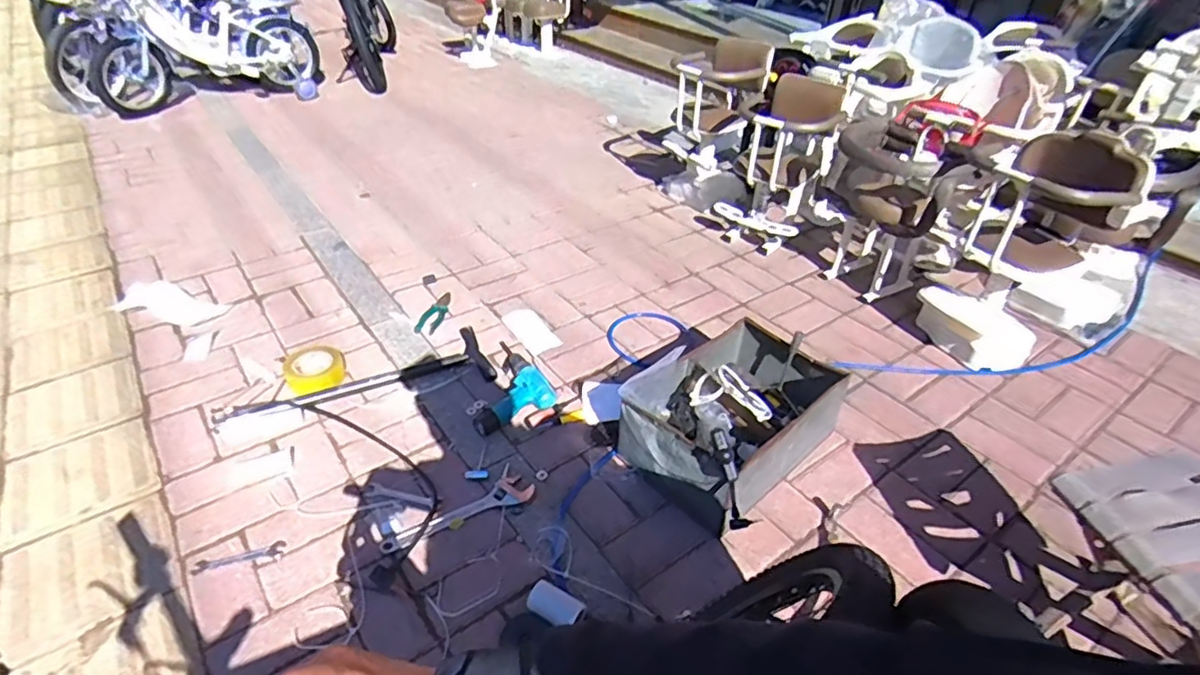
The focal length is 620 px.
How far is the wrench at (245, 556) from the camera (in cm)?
108.5
